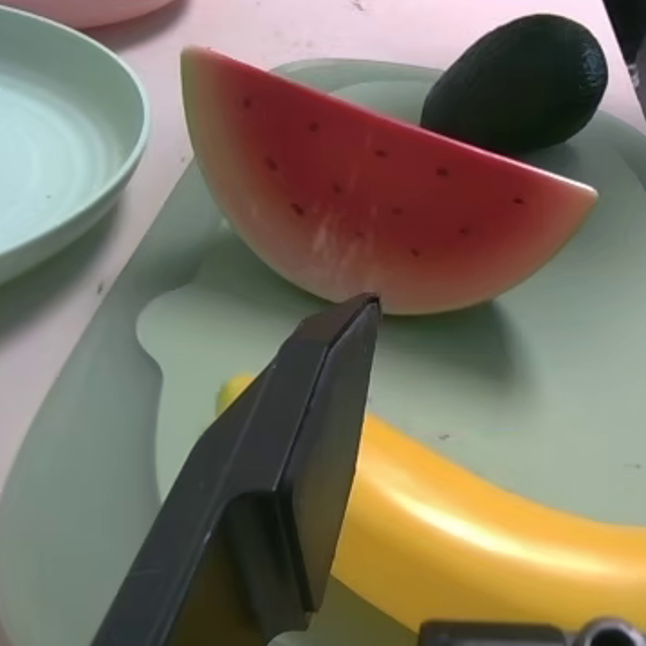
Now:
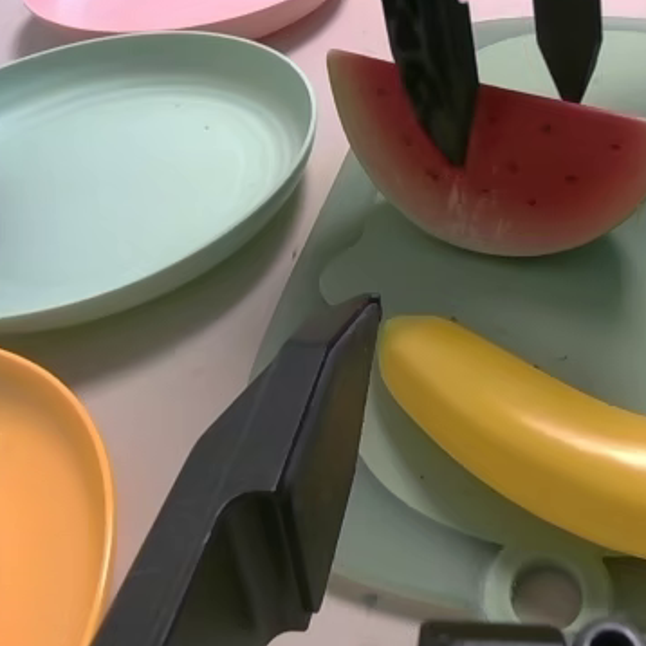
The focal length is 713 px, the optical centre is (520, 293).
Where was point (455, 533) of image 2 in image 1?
out of view
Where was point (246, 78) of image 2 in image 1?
[55, 69]
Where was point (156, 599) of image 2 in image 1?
on the gripper
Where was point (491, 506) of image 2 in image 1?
[360, 624]
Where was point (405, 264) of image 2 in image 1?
[250, 311]
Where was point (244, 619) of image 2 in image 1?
on the gripper
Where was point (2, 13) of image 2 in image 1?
out of view
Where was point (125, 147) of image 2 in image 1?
out of view
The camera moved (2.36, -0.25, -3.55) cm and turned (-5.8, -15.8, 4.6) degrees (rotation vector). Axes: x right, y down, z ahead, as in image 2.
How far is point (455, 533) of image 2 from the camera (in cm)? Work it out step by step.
Match in image 1: out of view, so can't triangulate
Depth by eye ≈ 20.5 cm
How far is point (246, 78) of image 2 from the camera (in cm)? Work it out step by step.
Match in image 1: (55, 69)
Lens distortion: small
With the camera's turn undone = (55, 69) rotated by (5.8, 15.8, -4.6) degrees = (271, 49)
Disparity in y = 49 - 78 = -29 px
Pixels from centre = 49 - 293 = -244 px
Depth = (focal length * move down - pixels from centre * move ahead) / disparity = (713 * (-0.25) - (-244) * (-3.55)) / (-29) = (-178.25 - 866.2) / (-29) = -1044.45 / (-29) = 36.0 cm
